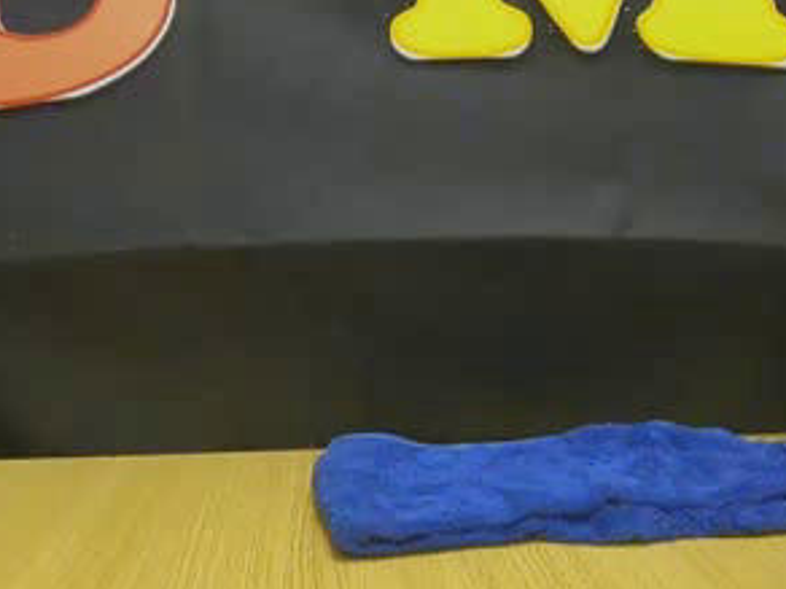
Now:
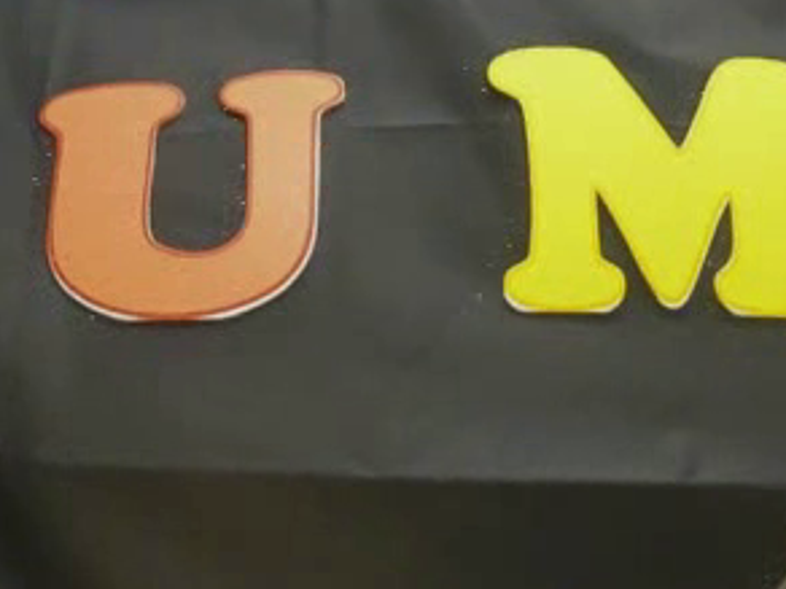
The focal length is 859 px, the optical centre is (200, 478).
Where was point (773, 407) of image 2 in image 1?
[719, 157]
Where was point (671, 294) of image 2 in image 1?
[587, 37]
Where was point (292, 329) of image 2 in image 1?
[157, 100]
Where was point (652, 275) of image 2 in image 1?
[562, 18]
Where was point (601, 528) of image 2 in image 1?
[524, 297]
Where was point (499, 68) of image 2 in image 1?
out of view
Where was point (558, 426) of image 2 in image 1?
[463, 184]
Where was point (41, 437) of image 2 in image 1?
out of view
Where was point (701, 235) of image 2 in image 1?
out of view
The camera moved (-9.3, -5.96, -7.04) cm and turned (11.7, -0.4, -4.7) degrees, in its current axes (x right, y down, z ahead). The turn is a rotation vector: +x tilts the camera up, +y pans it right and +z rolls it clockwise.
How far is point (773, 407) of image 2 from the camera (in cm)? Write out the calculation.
In image 1: (719, 157)
Lens distortion: too large to triangulate
Depth ≈ 65.0 cm
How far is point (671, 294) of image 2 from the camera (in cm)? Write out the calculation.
In image 1: (587, 37)
Lens distortion: too large to triangulate
Depth ≈ 68.0 cm
